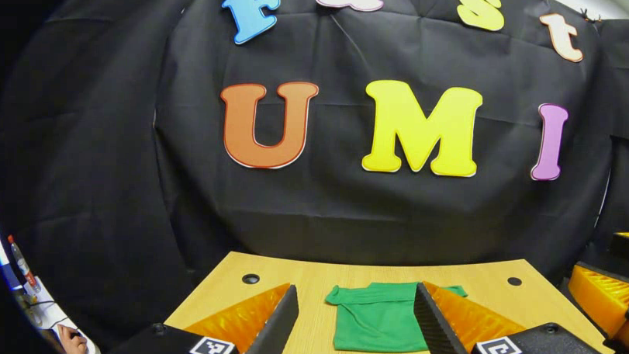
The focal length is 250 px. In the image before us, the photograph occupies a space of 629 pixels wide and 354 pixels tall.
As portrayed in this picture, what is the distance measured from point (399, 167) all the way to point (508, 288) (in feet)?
1.764

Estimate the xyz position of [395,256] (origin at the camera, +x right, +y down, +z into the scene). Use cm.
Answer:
(24.1, 27.6, 68.9)

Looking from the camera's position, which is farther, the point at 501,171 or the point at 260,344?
the point at 501,171

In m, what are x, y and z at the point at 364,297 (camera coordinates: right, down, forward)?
(0.112, 0.342, 0.543)

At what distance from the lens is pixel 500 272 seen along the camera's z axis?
581mm

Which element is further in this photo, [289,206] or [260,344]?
[289,206]

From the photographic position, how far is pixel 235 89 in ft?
2.188

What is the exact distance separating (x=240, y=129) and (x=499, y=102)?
755mm

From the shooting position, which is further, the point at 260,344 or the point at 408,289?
the point at 408,289

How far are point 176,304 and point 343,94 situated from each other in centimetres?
96.7

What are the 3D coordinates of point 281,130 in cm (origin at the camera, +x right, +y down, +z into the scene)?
(-9.5, -14.3, 67.1)

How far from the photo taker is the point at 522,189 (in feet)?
1.882

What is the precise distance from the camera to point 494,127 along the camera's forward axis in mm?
562

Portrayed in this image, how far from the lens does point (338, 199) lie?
2.233 ft

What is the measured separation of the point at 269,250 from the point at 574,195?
112.9 cm

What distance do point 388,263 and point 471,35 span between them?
844 mm

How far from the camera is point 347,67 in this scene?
612mm

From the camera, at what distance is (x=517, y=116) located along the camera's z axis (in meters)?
0.535

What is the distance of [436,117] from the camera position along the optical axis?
0.594m

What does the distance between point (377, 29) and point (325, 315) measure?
84.4 cm

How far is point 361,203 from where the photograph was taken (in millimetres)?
672
